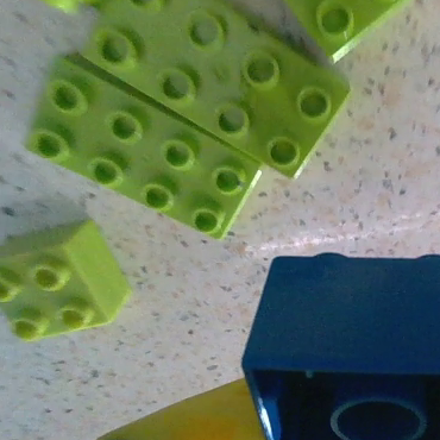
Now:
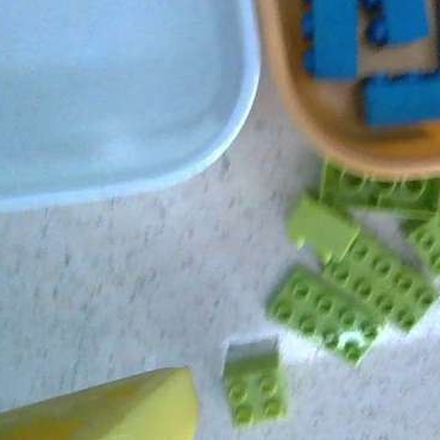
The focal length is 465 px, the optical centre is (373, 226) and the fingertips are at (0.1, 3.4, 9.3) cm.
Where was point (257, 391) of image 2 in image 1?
[33, 284]
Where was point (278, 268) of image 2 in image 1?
[37, 56]
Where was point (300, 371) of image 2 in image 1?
[139, 252]
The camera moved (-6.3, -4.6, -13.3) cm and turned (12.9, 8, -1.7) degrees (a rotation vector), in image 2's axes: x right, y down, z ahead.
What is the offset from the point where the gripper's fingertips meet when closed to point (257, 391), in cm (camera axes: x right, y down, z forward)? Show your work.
In image 1: (33, 284)
Lens distortion: small
Corrected for the turn = (33, 284) rotated by (-12.9, -8, 1.7) degrees = (-108, 397)
Parallax in x = -108 - 257 = -365 px
Pixels from centre = -108 - 373 = -481 px
Depth = (focal length * move right - pixels from centre * move ahead) / parallax = (465 * (-6.3) - (-481) * (-13.3)) / (-365) = (-2929.5 - 6397.3) / (-365) = -9326.8 / (-365) = 25.6 cm
Right of the camera = (x - centre x) * depth / focal length = (257 - 373) * 25.6 / 465 = -6.4 cm
Down from the camera = (y - centre y) * depth / focal length = (391 - 226) * 25.6 / 465 = 9.1 cm
From the fingertips = (right, down, depth) - fingertips = (-6.4, 9.1, 25.6) - (0.1, 3.4, 9.3) = (-6.5, 5.7, 16.3) cm
Would closing now pinch that exact spot? no
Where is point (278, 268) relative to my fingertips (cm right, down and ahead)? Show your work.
In image 1: (37, 56)
Lens distortion: small
Corrected for the turn = (37, 56) rotated by (-12.9, -8, 1.7) degrees = (-44, 144)
Parallax in x = -44 - 278 = -322 px
Pixels from centre = -44 - 373 = -417 px
Depth = (focal length * move right - pixels from centre * move ahead) / parallax = (465 * (-6.3) - (-417) * (-13.3)) / (-322) = (-2929.5 - 5546.1) / (-322) = -8475.6 / (-322) = 26.3 cm
Right of the camera = (x - centre x) * depth / focal length = (278 - 373) * 26.3 / 465 = -5.4 cm
Down from the camera = (y - centre y) * depth / focal length = (268 - 226) * 26.3 / 465 = 2.4 cm
From the fingertips = (right, down, depth) - fingertips = (-5.4, 2.4, 26.3) - (0.1, 3.4, 9.3) = (-5.5, -1.0, 17.0) cm
Would closing now pinch that exact spot? no
